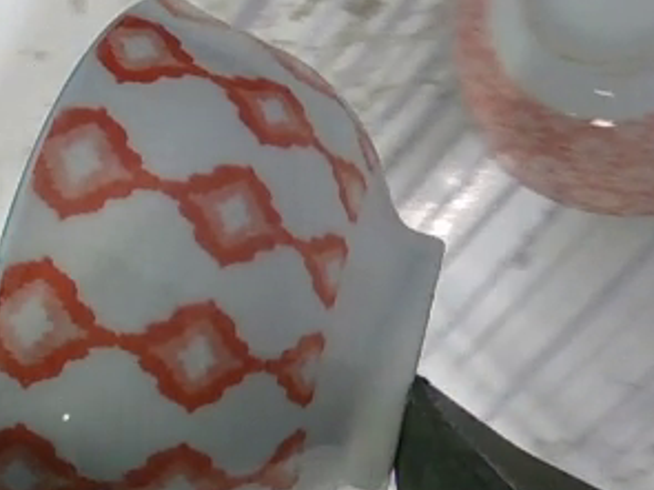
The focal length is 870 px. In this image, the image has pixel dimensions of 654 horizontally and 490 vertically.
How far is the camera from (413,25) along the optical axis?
346 millimetres

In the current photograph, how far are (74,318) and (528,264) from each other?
9.29 inches

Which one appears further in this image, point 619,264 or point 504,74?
point 619,264

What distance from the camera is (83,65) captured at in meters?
0.128

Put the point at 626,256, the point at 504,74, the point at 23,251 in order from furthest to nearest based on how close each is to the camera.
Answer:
the point at 626,256 > the point at 504,74 > the point at 23,251

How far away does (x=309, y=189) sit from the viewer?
0.128m

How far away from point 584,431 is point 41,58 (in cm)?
30.6

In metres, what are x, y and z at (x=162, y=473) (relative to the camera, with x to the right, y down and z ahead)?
(-0.023, 0.032, 0.118)

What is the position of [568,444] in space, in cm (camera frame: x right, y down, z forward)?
(8.4, 7.0, 31.5)

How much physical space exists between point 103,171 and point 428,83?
9.52 inches

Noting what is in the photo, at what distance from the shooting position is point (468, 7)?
267 mm

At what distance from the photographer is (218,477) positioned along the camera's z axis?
122mm

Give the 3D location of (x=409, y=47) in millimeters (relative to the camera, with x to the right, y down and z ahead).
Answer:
(31, -76, 347)

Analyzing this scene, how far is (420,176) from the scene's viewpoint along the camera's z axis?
343 mm

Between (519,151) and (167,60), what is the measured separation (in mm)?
161

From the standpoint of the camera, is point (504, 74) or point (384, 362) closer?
point (384, 362)

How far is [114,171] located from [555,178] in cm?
18.0

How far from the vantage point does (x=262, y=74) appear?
137mm

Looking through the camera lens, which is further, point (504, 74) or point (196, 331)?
point (504, 74)

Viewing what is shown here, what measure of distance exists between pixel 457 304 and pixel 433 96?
0.262ft

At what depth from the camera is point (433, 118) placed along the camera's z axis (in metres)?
0.341

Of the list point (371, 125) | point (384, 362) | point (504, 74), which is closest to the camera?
point (384, 362)

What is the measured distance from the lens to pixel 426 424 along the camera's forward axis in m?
0.126
